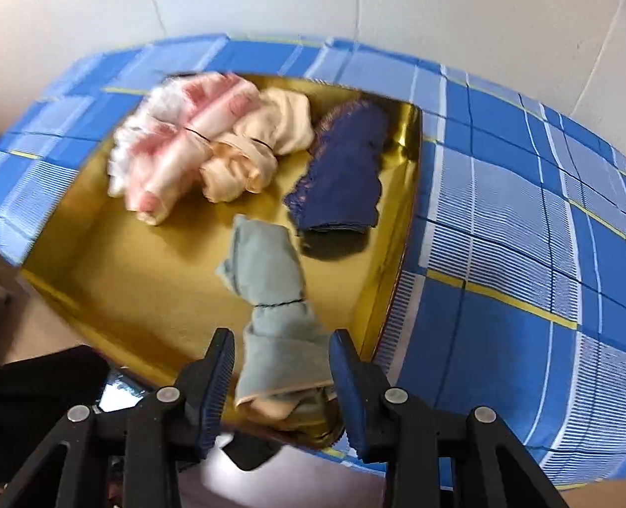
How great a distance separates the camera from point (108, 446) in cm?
5.8

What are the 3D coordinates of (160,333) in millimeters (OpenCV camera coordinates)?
(-125, 67, 228)

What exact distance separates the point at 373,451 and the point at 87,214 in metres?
0.333

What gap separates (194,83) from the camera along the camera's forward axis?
10.88 inches

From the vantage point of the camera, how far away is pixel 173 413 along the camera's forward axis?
70mm

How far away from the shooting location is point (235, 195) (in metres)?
0.271

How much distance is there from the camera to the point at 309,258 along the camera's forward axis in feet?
0.821

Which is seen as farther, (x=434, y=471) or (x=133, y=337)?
(x=133, y=337)

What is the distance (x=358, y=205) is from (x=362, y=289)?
0.065 metres

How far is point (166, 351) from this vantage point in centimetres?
22.1

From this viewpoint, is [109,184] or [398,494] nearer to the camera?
[398,494]

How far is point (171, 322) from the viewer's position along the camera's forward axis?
23.3 centimetres

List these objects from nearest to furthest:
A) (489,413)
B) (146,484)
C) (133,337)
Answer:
(146,484), (489,413), (133,337)

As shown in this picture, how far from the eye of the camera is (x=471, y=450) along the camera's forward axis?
63mm

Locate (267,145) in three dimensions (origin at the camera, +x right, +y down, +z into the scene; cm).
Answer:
(-4.2, -10.6, 28.5)

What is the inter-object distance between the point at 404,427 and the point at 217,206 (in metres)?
0.262

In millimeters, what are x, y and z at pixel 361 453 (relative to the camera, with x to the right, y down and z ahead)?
(15, 53, 70)

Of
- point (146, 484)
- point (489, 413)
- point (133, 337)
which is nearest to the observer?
point (146, 484)

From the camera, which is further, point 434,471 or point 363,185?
point 363,185

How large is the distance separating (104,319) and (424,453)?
0.276 meters

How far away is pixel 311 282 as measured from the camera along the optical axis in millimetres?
241

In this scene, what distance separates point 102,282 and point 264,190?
0.606 feet

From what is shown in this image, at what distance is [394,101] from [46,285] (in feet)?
1.345
